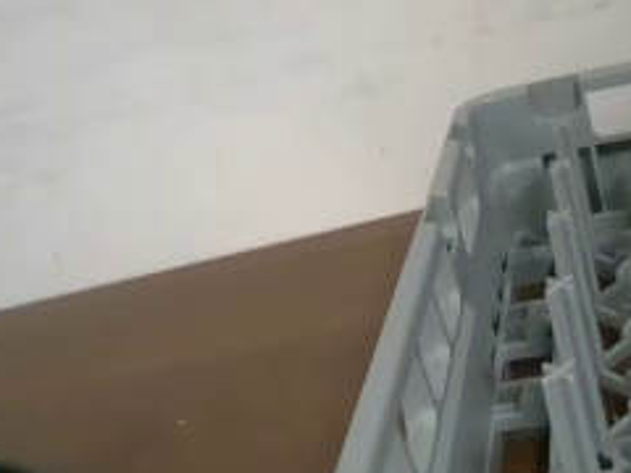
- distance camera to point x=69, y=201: 67.3 centimetres
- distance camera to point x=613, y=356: 36.1 centimetres
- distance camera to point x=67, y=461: 48.6 centimetres
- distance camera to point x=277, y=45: 59.9 centimetres
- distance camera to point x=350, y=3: 57.9 centimetres
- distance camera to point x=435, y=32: 57.6 centimetres
